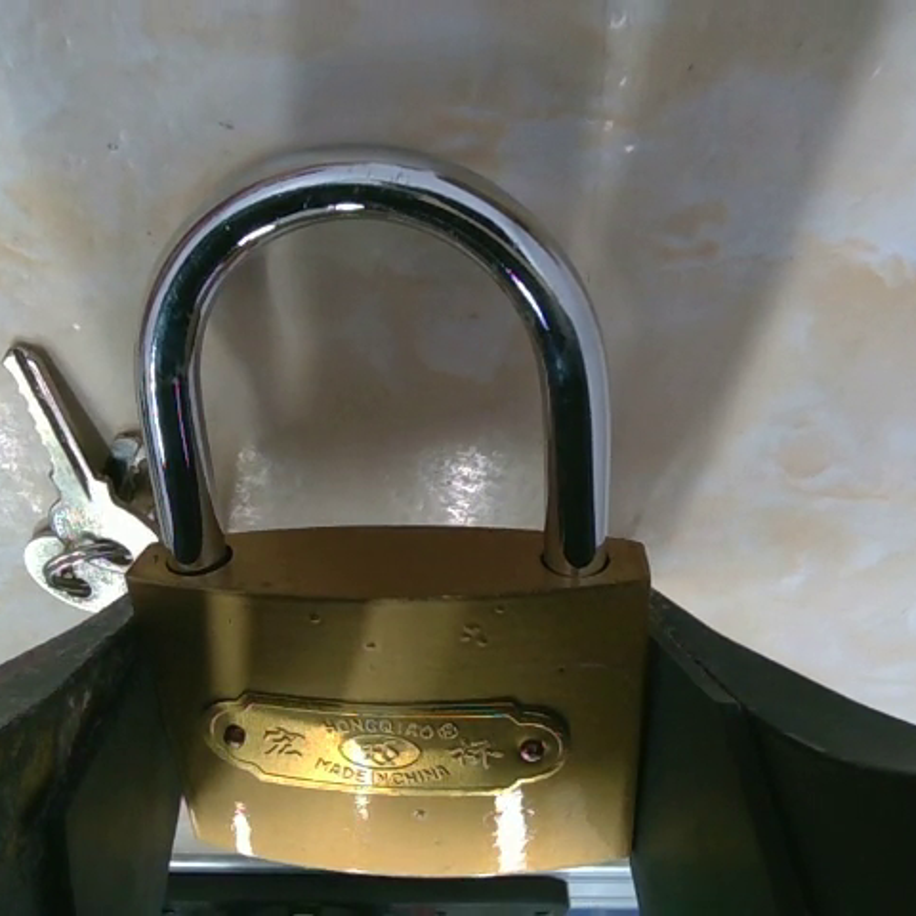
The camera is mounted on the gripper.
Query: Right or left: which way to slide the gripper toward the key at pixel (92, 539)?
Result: left
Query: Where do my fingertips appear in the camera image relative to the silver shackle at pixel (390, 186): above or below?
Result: below
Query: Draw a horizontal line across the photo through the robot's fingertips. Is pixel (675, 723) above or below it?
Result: below
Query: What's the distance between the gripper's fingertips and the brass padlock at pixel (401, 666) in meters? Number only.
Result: 0.047
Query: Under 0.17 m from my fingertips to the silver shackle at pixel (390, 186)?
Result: yes
